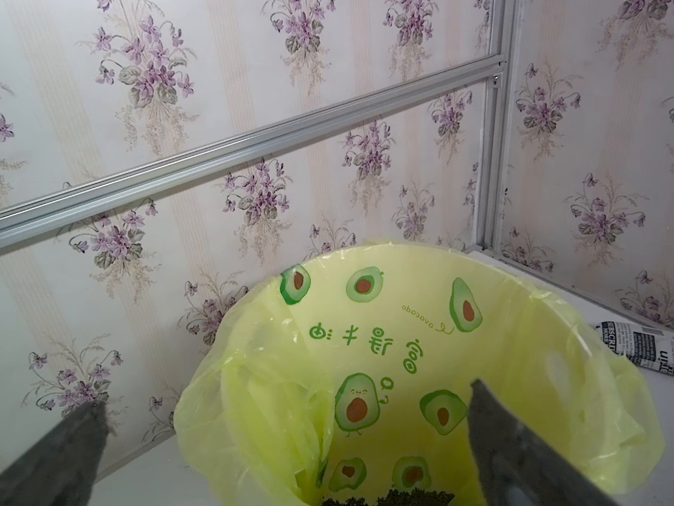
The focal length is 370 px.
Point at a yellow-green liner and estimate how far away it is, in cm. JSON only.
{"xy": [526, 339], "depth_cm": 30.1}
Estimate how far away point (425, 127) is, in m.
0.734
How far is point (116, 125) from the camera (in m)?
0.458
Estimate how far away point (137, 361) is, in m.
0.546
